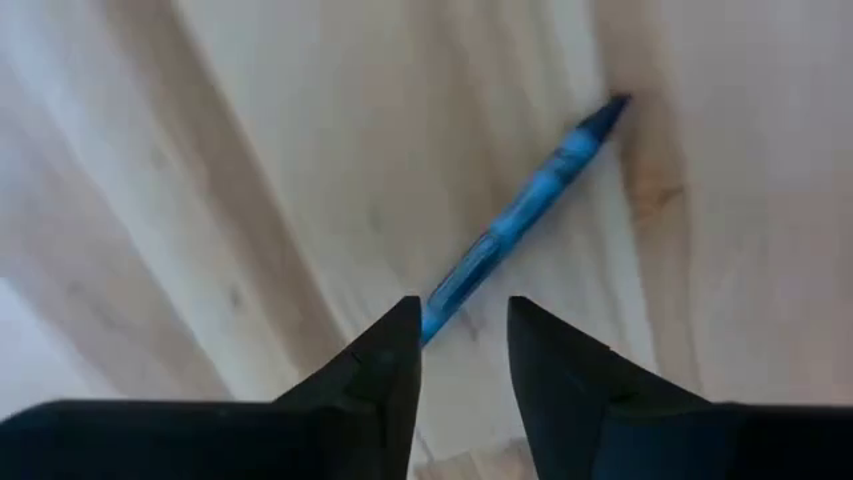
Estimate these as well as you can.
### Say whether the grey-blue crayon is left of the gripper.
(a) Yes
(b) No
b

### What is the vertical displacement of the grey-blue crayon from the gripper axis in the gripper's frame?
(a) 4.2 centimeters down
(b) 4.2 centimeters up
b

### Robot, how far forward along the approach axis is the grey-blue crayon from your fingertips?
0.9 centimeters

